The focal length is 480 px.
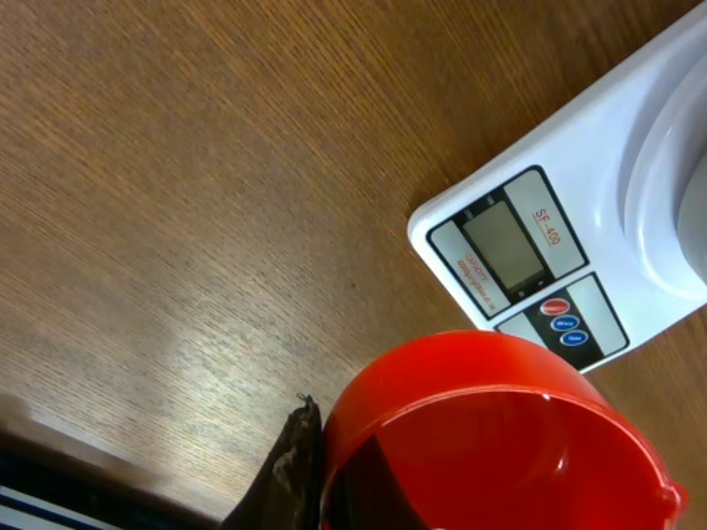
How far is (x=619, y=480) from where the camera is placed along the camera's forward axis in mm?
94

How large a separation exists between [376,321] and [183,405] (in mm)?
112

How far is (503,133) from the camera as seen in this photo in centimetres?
21.3

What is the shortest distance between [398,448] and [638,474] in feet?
0.147

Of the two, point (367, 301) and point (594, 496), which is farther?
point (367, 301)

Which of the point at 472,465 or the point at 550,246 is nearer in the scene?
the point at 472,465

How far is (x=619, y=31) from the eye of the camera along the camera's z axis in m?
0.202

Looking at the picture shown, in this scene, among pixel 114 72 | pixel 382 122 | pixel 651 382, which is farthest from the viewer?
pixel 651 382

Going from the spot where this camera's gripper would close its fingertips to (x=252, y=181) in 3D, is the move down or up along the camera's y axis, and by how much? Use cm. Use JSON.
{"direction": "up", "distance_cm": 6.8}

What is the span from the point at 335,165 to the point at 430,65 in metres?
0.055

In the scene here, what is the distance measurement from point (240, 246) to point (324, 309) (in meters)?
0.055

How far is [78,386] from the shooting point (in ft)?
0.756

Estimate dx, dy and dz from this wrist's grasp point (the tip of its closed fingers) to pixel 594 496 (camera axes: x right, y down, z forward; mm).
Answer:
(53, 14, 4)

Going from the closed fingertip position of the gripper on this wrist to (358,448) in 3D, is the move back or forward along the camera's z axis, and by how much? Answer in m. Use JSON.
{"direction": "back", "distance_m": 0.021}

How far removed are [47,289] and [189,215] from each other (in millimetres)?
70

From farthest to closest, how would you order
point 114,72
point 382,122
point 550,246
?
point 550,246 → point 382,122 → point 114,72

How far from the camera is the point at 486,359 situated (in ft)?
0.269

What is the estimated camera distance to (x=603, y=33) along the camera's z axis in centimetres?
20.0

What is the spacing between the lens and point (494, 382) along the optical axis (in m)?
0.076

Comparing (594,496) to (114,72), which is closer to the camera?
(594,496)

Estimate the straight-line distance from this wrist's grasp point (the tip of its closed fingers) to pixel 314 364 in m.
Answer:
0.164

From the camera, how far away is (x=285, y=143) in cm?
19.3

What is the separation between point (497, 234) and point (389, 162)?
59mm

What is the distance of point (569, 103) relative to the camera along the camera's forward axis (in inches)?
7.91

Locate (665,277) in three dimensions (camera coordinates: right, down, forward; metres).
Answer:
(0.146, 0.006, 0.228)

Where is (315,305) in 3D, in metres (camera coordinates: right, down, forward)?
(-0.019, 0.020, 0.238)

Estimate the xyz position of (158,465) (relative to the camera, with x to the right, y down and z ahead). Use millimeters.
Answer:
(-113, 116, 271)
